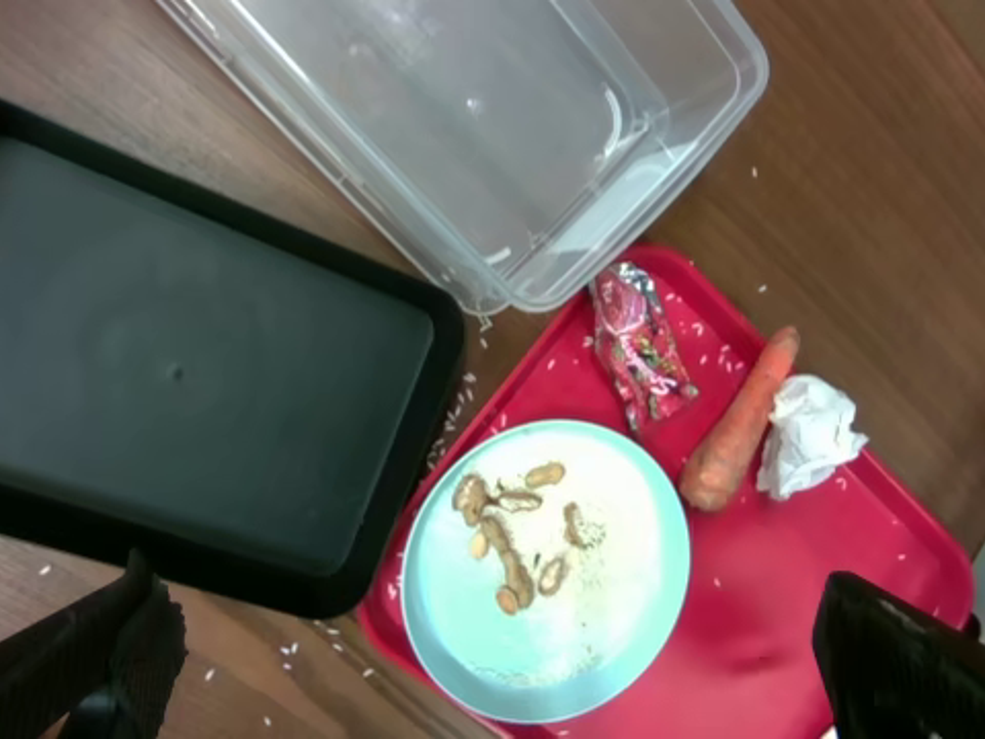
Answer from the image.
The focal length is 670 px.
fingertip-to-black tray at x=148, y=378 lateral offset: 0.184 m to the left.
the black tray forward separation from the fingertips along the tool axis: 0.241 m.
